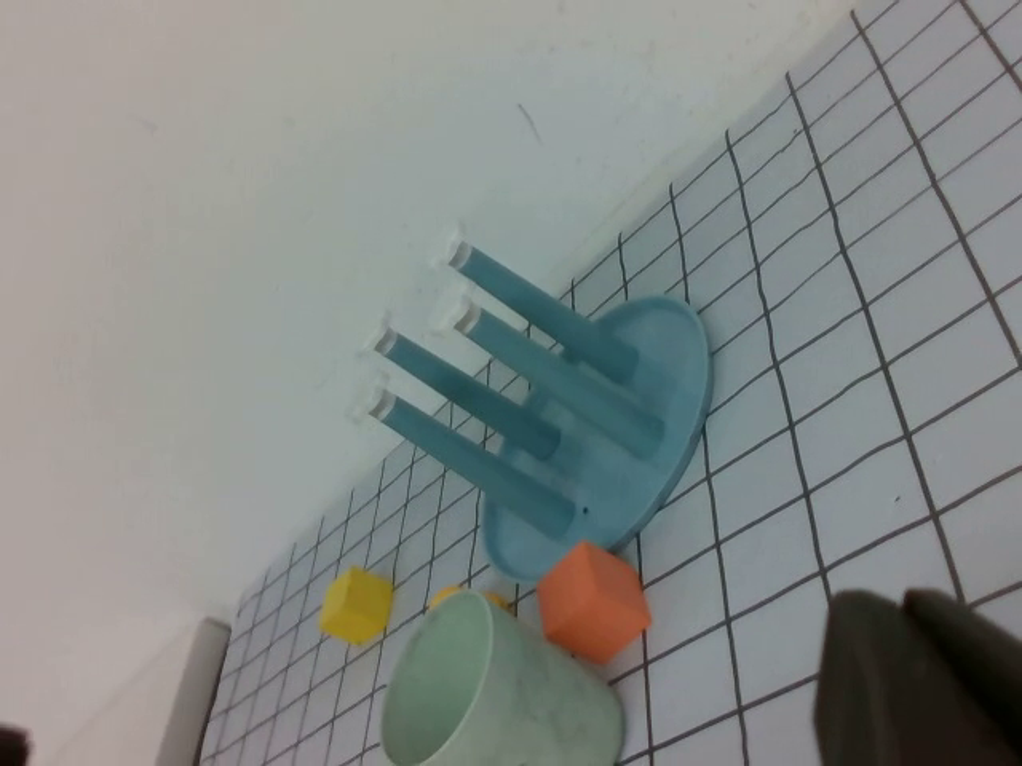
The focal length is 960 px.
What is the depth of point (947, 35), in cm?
46.2
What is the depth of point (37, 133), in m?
0.600
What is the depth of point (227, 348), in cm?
71.9
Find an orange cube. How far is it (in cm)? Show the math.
Location: (593, 600)
Edges: (553, 566), (630, 643)
Size in the image = sqrt((630 - 553)^2 + (643 - 566)^2) = 109 px
Actual size: about 4.7 cm
Depth = focal length * actual size / size in the image = 960 * 4.7 / 109 = 41.4 cm
